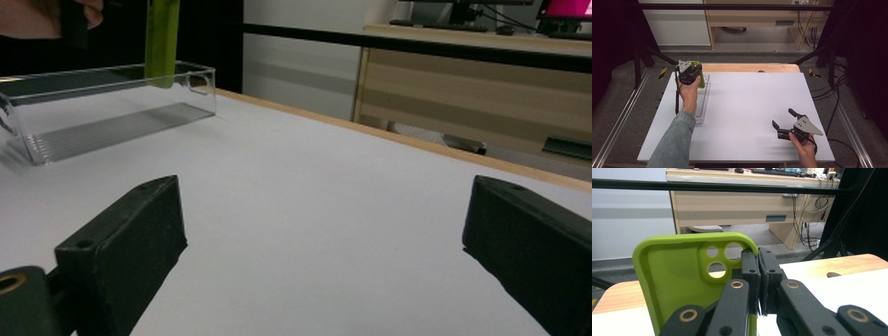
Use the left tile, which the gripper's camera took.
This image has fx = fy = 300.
Taking depth into account, what's the distance between the green case at <162, 39> and the tray at <105, 120>? 0.139 m
Please compute the straight-line distance between point <299, 173> and point <556, 213>. 0.275 m
Give the 3D distance separating point <206, 55> and point <366, 269>. 1.484 m
I need to know which of point <530, 117> and point <299, 173> is farther from the camera. Point <530, 117>
What's the z-distance of the tray at <105, 120> from the camera? 0.363 m
Point <206, 55>: how much farther than the green case at <162, 39>? 1.060 m
